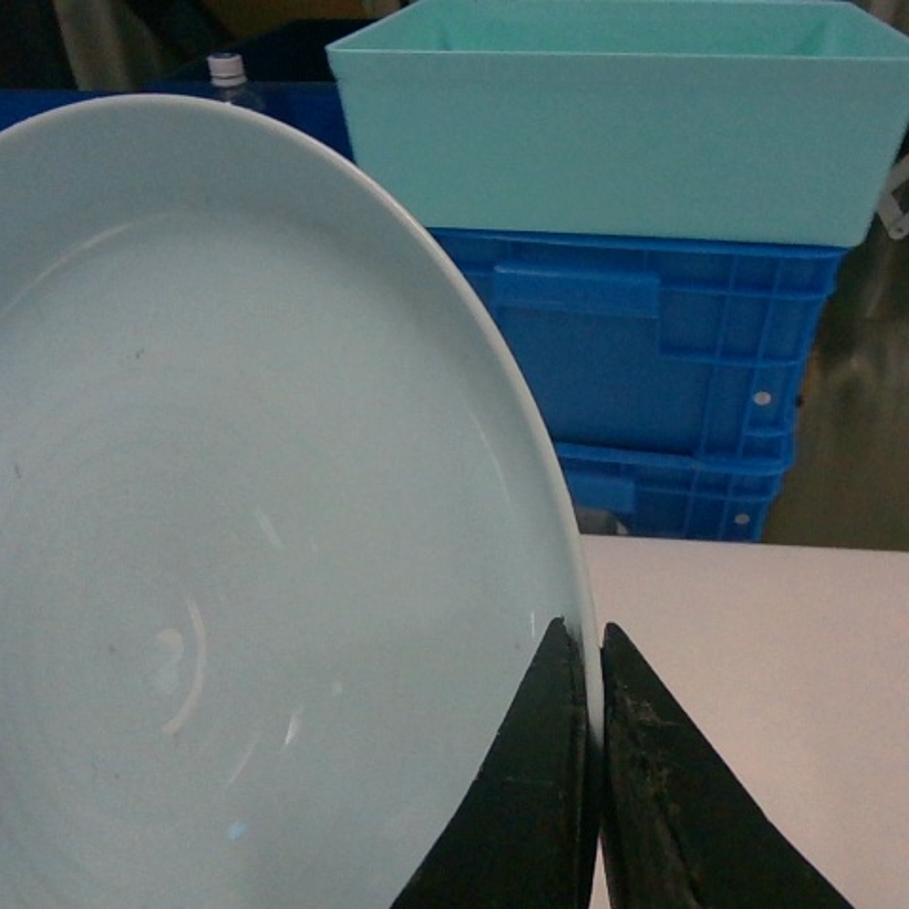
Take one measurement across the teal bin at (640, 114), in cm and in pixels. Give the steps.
True size ≈ 31.0 cm
Edge pixels: (343, 99), (904, 128)
Apparent size = sqrt((904 - 343)^2 + (128 - 99)^2) = 562 px
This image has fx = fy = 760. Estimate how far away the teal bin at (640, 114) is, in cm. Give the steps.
Distance from the camera = focal length * true size / apparent size = 760 * 31.0 / 562 = 41.9 cm
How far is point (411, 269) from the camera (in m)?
0.103
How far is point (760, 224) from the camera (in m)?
0.439
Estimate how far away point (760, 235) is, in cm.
44.4
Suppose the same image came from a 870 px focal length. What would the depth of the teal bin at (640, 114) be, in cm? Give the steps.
Distance from the camera = focal length * true size / apparent size = 870 * 31.0 / 562 = 48.0 cm
